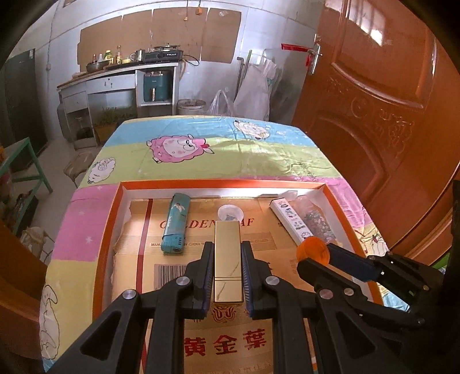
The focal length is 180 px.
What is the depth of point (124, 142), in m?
0.317
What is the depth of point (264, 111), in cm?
119.5
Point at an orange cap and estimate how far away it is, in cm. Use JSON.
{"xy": [312, 253], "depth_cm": 13.0}
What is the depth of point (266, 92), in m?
1.092
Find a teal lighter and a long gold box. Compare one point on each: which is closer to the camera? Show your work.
Teal lighter: at (176, 227), depth: about 18.1 cm
Long gold box: at (228, 256), depth: about 10.9 cm
Depths: 10.9 < 18.1
Answer: long gold box
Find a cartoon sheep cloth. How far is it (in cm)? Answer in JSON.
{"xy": [213, 150], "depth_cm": 32.6}
